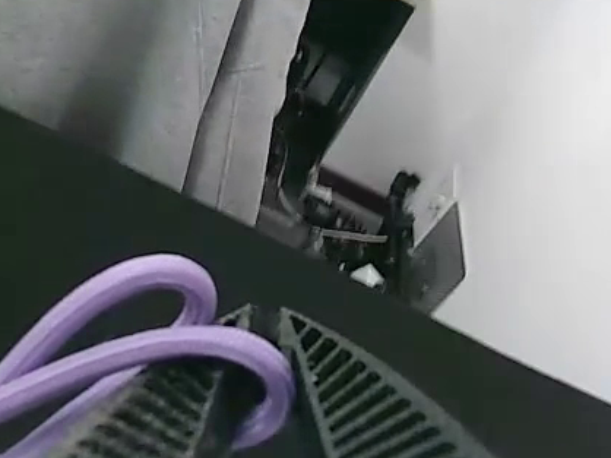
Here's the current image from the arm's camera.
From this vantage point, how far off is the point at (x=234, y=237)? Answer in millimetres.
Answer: 574 millimetres
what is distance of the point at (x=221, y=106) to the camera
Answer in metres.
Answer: 0.714 metres
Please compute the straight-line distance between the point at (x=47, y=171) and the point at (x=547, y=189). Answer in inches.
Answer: 33.5 inches
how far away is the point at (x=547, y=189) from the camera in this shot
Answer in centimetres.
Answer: 111.9 centimetres
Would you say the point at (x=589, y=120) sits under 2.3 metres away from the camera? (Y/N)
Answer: Y
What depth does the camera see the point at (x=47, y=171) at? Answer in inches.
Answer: 21.0 inches
